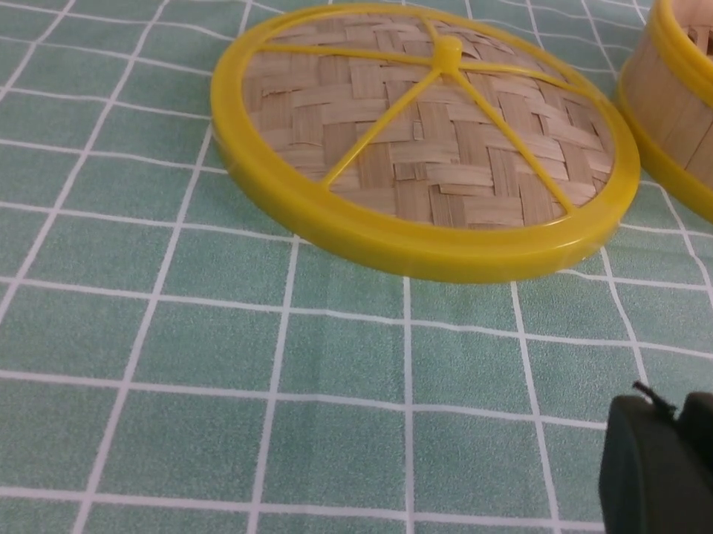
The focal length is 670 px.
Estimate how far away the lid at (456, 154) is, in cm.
32.8
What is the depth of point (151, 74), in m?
0.355
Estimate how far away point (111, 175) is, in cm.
29.6
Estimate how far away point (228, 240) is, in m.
0.282
